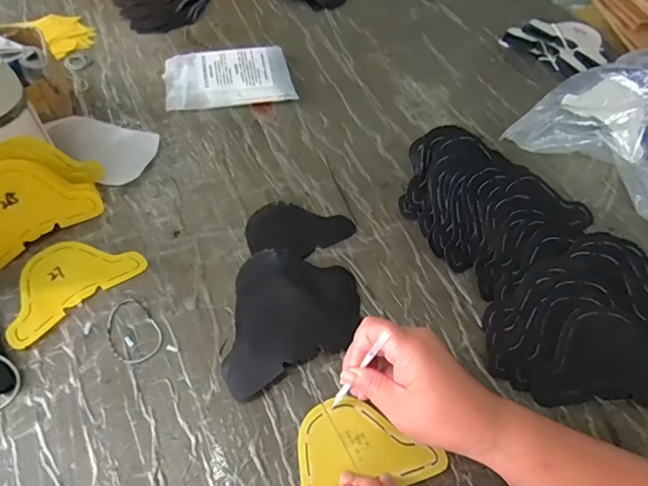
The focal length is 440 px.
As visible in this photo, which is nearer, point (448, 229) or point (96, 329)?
point (96, 329)

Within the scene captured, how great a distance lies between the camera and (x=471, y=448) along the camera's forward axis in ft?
1.00

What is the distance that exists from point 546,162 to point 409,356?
1.271 feet

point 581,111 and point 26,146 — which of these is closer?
point 26,146

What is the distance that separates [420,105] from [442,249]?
25.0 centimetres

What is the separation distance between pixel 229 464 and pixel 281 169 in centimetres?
33.2

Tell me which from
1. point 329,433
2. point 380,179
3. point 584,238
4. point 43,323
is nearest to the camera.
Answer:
point 329,433

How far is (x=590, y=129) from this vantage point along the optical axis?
0.53 metres

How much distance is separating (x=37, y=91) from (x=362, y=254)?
407mm

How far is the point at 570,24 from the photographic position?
69.8cm

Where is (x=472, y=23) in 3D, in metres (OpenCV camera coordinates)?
(0.243, -0.360, 0.729)

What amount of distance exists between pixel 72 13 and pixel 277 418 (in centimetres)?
69.8

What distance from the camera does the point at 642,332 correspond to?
1.420 feet

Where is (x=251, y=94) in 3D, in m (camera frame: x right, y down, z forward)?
(-0.099, -0.202, 0.601)

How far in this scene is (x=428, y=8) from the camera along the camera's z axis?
75.4 cm

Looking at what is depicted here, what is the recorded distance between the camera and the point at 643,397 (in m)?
0.41

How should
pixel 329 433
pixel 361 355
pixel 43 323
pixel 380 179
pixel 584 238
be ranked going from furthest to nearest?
1. pixel 380 179
2. pixel 584 238
3. pixel 43 323
4. pixel 329 433
5. pixel 361 355

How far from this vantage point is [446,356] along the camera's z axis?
32.4 cm

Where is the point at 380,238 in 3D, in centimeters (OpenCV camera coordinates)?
(6.3, -0.5, 50.0)

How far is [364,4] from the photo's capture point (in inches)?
29.71

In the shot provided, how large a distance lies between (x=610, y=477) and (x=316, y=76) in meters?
0.57

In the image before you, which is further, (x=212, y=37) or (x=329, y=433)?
(x=212, y=37)

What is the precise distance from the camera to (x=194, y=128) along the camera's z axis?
578mm
